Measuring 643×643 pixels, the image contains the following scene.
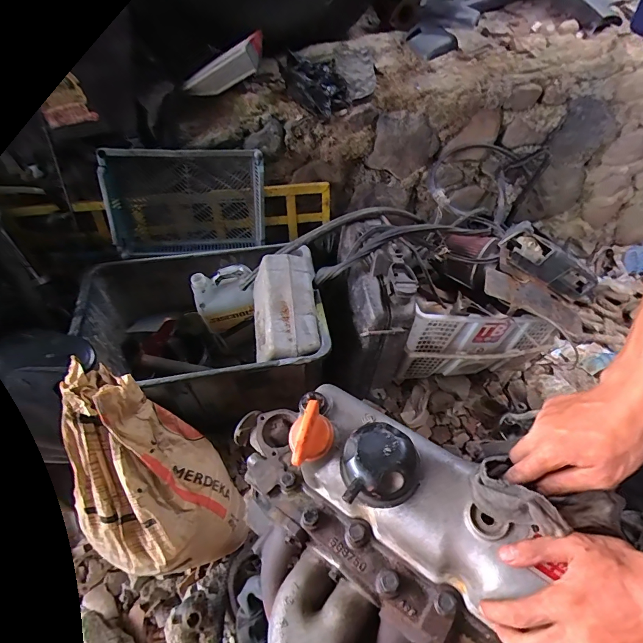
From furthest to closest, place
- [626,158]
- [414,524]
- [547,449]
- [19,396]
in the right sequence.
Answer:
[626,158], [19,396], [414,524], [547,449]

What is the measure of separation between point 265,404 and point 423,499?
671 millimetres

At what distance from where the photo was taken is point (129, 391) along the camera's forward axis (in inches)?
25.35

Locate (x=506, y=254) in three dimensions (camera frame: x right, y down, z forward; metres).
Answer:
(0.464, -0.168, 0.955)

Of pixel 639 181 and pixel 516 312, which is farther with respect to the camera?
pixel 639 181

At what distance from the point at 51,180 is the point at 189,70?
0.42 meters

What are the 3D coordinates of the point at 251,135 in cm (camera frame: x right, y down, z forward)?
(-18.2, -48.5, 99.0)

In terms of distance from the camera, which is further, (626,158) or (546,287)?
(626,158)

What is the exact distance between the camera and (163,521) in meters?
0.72

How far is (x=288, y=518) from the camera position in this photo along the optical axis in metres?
0.48

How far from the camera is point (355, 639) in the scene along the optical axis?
0.41 m

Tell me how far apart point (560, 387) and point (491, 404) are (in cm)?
19.3

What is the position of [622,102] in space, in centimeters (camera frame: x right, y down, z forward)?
(84.0, -61.0, 105.8)

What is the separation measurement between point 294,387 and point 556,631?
0.70 m

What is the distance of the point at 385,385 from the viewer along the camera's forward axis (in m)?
1.04

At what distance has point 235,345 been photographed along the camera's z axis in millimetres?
1134

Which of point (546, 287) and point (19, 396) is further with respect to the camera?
point (546, 287)

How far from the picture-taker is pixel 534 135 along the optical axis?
43.54 inches

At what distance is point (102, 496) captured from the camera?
2.253ft

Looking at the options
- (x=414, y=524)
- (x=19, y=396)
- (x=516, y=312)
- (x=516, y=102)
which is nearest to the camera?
(x=414, y=524)

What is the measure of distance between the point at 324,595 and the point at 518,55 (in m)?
1.32

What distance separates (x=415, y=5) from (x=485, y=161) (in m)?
0.56

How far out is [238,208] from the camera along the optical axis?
41.33 inches
